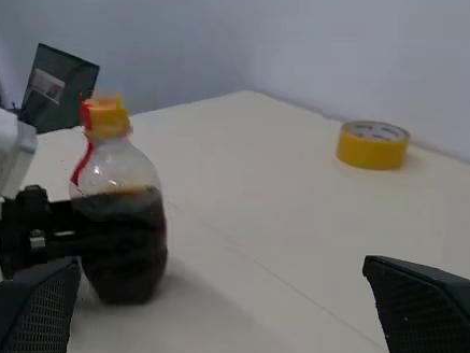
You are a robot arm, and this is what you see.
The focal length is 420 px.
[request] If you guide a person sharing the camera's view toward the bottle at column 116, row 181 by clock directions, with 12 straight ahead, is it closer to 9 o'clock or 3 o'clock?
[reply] 9 o'clock
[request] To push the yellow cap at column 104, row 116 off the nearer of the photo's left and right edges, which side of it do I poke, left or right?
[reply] right
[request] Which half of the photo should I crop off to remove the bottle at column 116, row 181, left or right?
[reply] left
